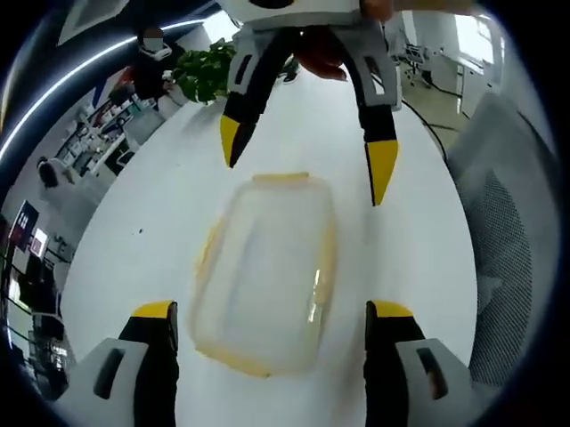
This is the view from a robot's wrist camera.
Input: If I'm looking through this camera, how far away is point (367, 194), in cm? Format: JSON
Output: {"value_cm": 23.8}
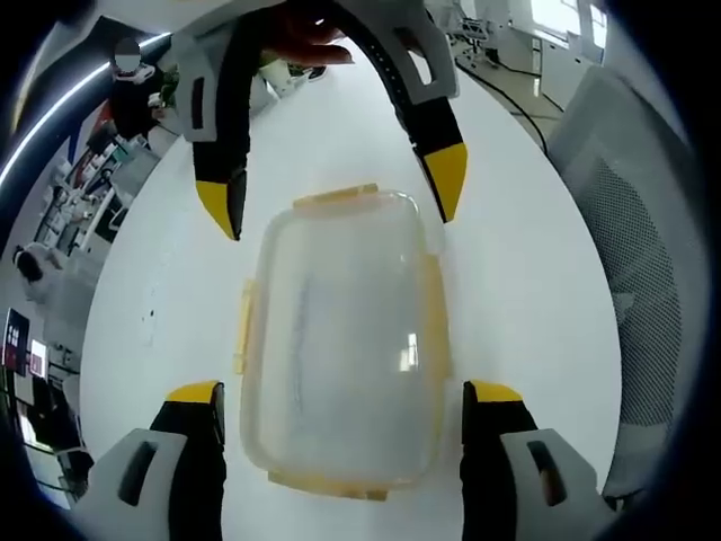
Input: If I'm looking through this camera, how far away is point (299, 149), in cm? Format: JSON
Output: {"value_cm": 33.8}
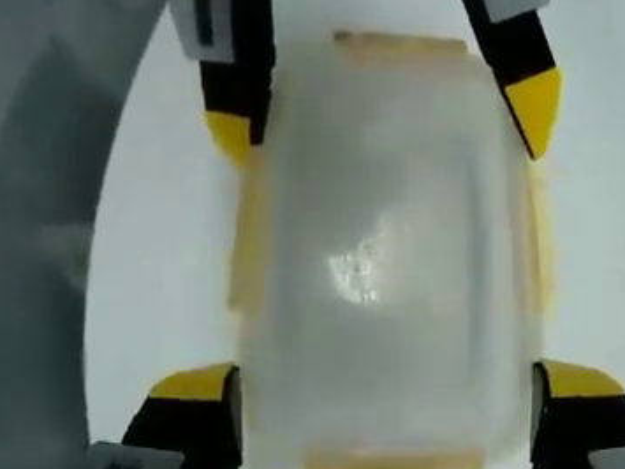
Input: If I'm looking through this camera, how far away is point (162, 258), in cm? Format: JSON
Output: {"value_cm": 21.4}
